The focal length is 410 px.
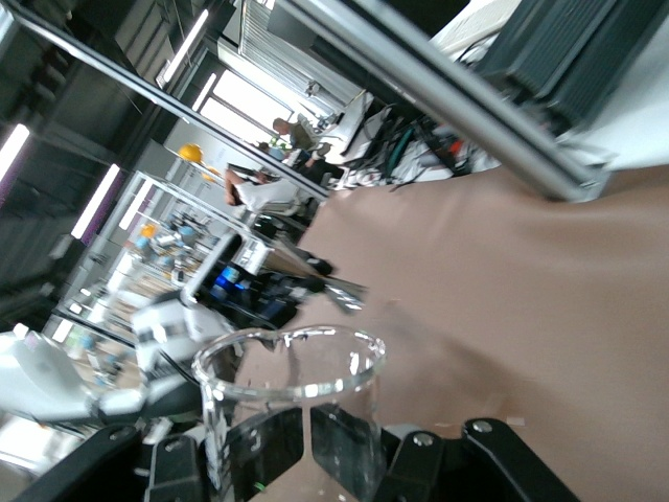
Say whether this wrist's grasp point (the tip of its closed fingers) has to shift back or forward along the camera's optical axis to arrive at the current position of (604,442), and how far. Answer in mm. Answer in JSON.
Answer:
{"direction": "forward", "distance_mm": 121}

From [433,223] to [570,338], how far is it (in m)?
0.358

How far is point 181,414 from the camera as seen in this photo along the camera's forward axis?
38.3 centimetres

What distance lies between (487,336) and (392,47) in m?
0.306

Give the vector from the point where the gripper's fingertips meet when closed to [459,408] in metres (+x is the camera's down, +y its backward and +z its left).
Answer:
(0.104, -0.259, -0.139)

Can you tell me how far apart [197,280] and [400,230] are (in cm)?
49.8

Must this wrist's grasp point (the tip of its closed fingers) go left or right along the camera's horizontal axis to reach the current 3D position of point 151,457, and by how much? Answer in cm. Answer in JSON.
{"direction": "left", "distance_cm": 3.7}

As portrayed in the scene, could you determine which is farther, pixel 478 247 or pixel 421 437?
pixel 478 247

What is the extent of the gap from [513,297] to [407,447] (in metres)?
0.369

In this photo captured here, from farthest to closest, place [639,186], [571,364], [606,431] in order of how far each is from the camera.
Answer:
[639,186] > [571,364] > [606,431]

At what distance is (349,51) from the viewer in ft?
1.162

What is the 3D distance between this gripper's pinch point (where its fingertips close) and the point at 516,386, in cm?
28.2

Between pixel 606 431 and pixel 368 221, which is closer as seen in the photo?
pixel 606 431

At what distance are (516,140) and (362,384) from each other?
0.361 meters

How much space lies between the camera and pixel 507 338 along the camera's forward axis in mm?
412

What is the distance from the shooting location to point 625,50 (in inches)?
18.04

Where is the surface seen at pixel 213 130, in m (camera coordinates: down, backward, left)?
(-0.421, -1.386, 0.423)

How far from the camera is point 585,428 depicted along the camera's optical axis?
30.0 cm

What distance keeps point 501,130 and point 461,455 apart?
349 mm

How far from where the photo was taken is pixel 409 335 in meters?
0.578

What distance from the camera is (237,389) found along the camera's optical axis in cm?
9.7

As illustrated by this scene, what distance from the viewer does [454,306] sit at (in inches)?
20.40

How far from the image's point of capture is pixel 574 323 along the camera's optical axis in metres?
0.352

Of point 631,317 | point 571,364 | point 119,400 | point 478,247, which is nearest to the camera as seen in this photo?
point 631,317

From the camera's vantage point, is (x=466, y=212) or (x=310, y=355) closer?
(x=310, y=355)

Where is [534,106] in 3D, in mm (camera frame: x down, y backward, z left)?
(-177, -485, -239)

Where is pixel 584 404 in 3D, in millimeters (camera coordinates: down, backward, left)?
(117, -310, -192)
